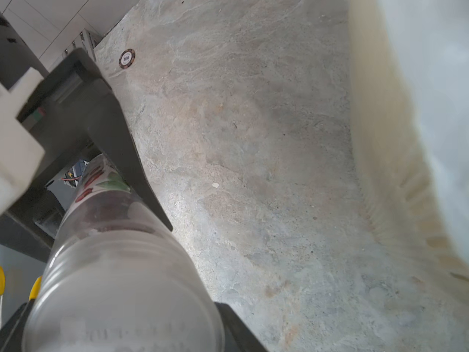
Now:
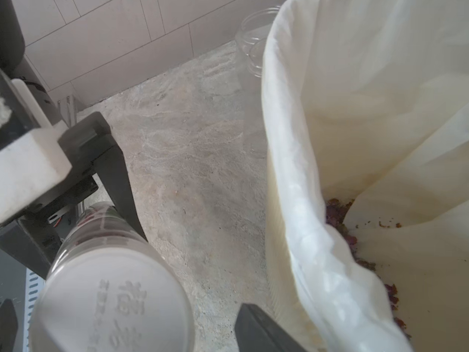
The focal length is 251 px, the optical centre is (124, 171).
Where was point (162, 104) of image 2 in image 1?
[187, 0]
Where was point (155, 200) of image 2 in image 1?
[197, 122]
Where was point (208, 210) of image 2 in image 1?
[265, 116]
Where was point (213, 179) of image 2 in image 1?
[268, 74]
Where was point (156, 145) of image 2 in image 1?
[188, 55]
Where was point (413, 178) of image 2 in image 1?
out of view
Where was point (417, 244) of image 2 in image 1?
out of view
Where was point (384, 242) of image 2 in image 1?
out of view
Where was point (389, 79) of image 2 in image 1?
out of view
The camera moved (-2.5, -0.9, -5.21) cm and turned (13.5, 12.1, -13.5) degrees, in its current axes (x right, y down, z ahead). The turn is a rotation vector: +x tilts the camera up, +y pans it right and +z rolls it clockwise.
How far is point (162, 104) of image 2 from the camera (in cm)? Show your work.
Match in image 1: (187, 0)
Lens distortion: small, but non-square pixels can throw off triangulation
Estimated depth ≈ 60.0 cm
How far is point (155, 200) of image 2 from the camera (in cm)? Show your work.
Match in image 1: (197, 122)
Lens distortion: small
Corrected for the turn = (197, 122) rotated by (-13.5, -12.1, 13.5) degrees = (144, 194)
Disparity in x = 144 - 155 = -11 px
Pixels from centre = 144 - 124 = 20 px
Depth = (focal length · move right - pixels from centre · move ahead) / disparity = (251 · (-2.5) - 20 · (-5.21)) / (-11) = (-627.5 - (-104.2)) / (-11) = -523.3 / (-11) = 47.6 cm
